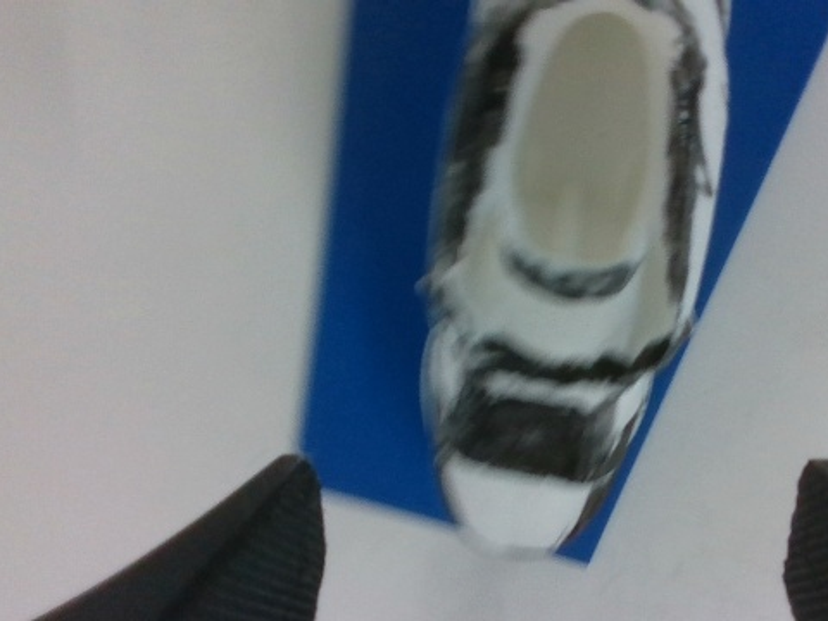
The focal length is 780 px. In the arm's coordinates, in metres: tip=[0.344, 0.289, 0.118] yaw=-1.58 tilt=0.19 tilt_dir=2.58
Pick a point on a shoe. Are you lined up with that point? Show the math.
Shoe: at (539, 399)
Spot straight below the gripper: (560, 360)
Error right in the picture ≈ -0.005 m
Error up in the picture ≈ -0.010 m
Picture right, in the arm's axes = (cos(yaw), sin(yaw)) = (cos(-1.58), sin(-1.58)) = (-0.009, -1.000)
Picture up, in the arm's axes = (-sin(yaw), cos(yaw)) = (1.000, -0.009)
Move = error right × picture right + error up × picture up = -0.005 × (-0.009, -1.000) + (-0.010) × (1.000, -0.009) = (-0.010, 0.005) m
New position = tip + move = (0.344, 0.289) + (-0.010, 0.005) = (0.334, 0.294) m
Distance to move = √((-0.010)² + 0.005²) = 0.011 m
Lined up (within 0.02 m)? 0.011 < 0.02, so yes
